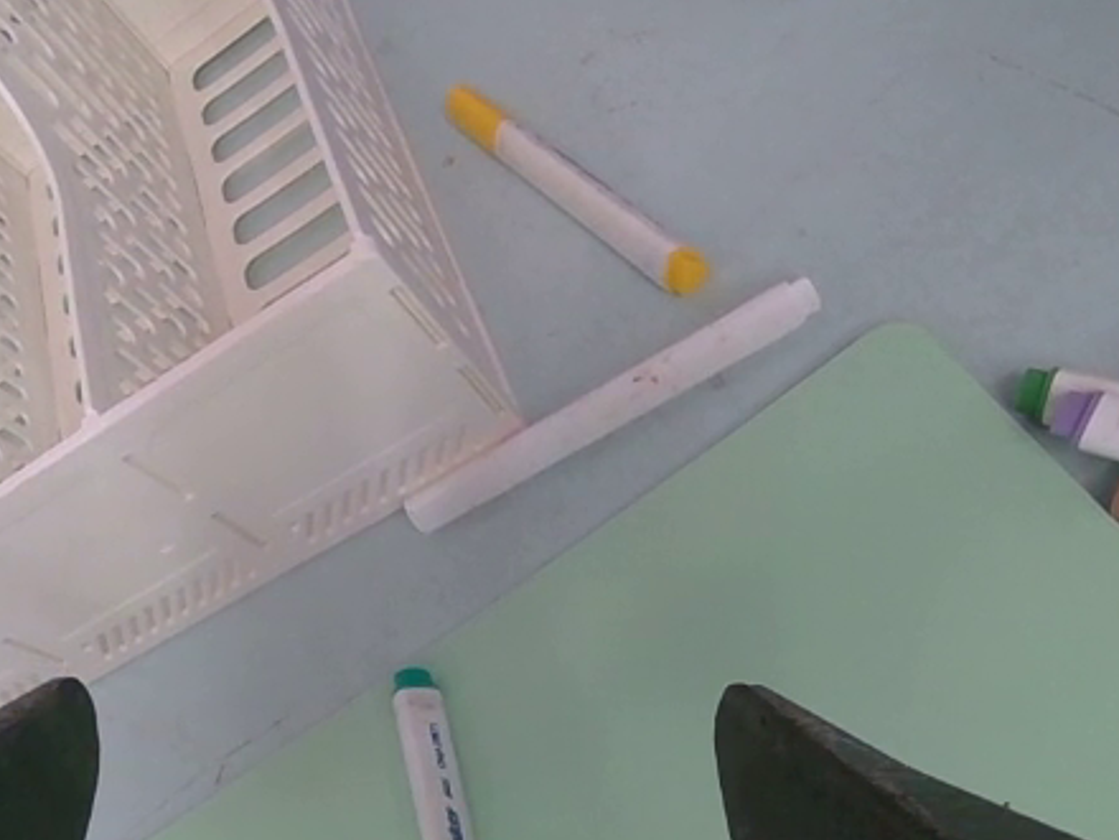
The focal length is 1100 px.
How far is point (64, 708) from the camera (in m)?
0.140
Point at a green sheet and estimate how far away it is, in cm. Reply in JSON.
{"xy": [873, 563], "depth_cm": 25.2}
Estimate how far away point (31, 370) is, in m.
0.410
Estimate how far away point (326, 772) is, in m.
0.303
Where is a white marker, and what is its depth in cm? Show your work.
Position in the image: (774, 311)
Endpoints: (413, 519), (815, 290)
Apparent size = sqrt((815 - 413)^2 + (519 - 290)^2) = 463 px
Actual size ≈ 12.1 cm
Depth = focal length * actual size / apparent size = 1100 * 12.1 / 463 = 28.7 cm
